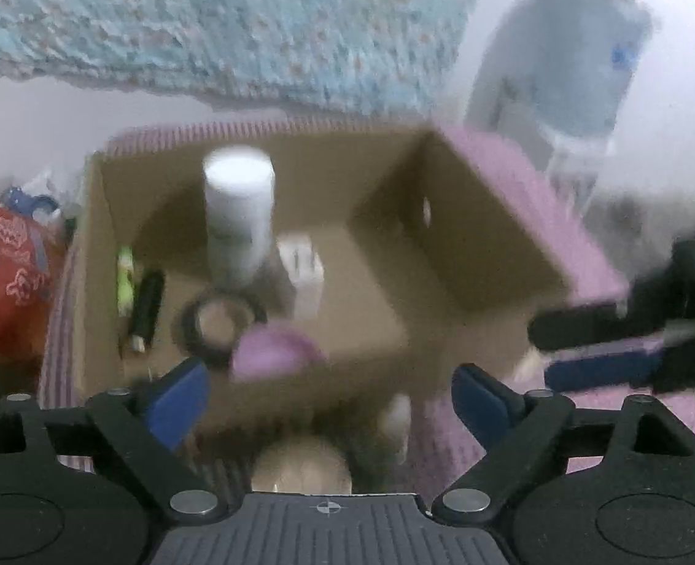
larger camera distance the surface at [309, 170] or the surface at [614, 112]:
the surface at [614, 112]
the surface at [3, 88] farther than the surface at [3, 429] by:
70 centimeters
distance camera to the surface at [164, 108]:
95 centimeters
